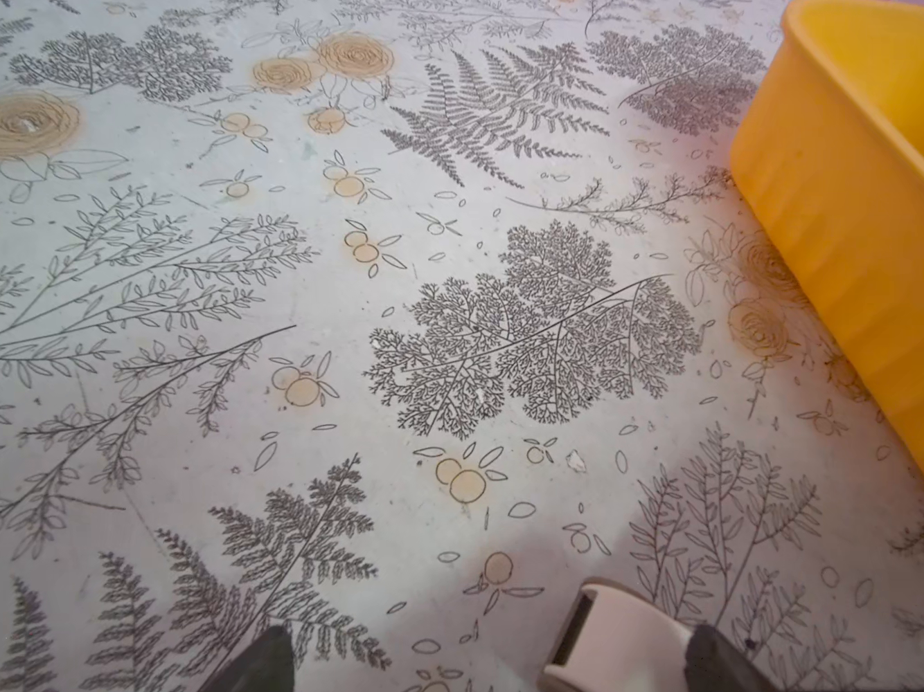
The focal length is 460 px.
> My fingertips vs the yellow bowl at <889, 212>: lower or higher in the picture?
Lower.
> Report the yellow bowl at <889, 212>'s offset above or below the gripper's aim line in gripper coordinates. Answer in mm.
65 millimetres up.
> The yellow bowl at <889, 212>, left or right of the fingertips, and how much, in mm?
142 millimetres to the right.
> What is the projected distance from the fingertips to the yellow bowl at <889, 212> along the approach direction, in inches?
4.3 inches.
